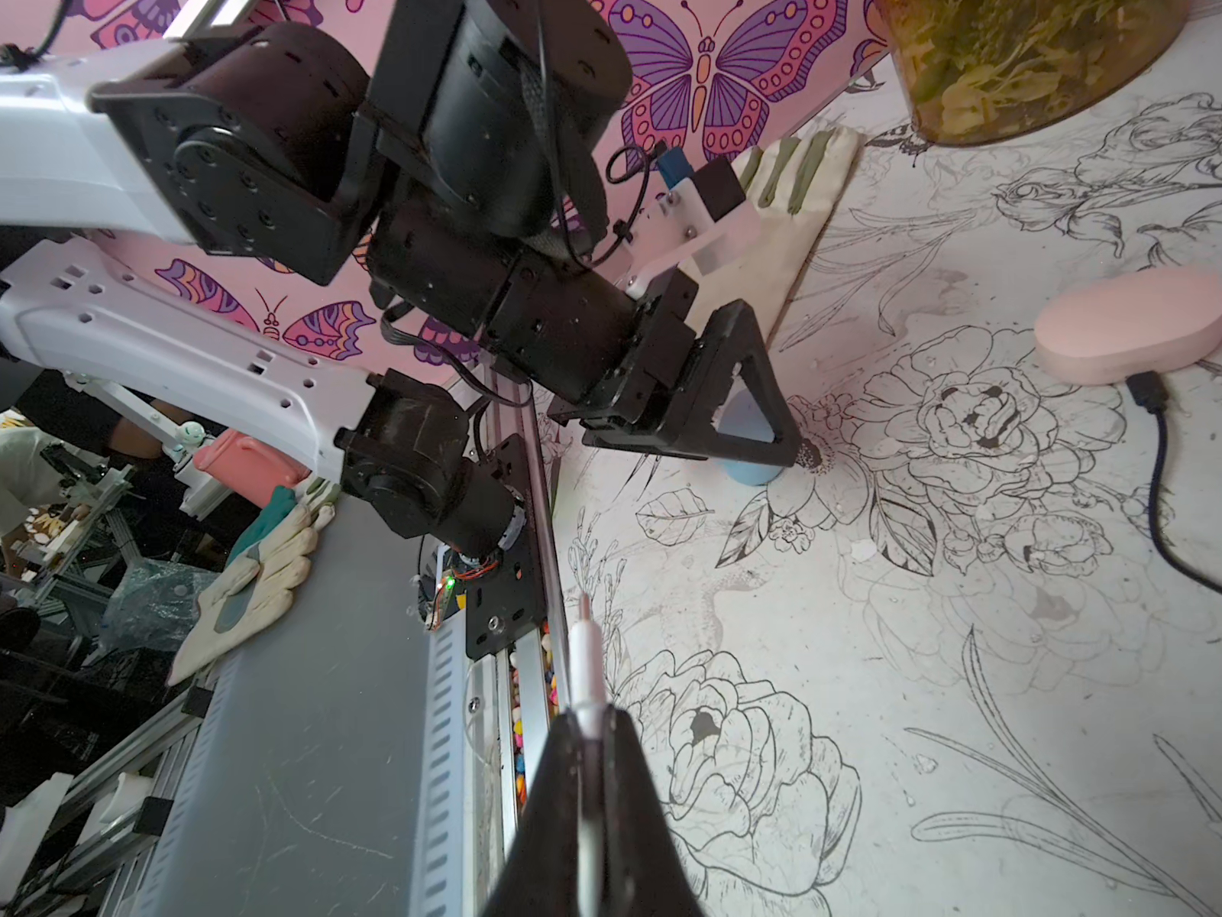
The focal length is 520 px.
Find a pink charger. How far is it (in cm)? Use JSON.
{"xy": [1149, 319], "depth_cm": 21.2}
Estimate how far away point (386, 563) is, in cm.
53.8
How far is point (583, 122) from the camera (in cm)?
16.1
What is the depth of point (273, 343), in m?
0.334
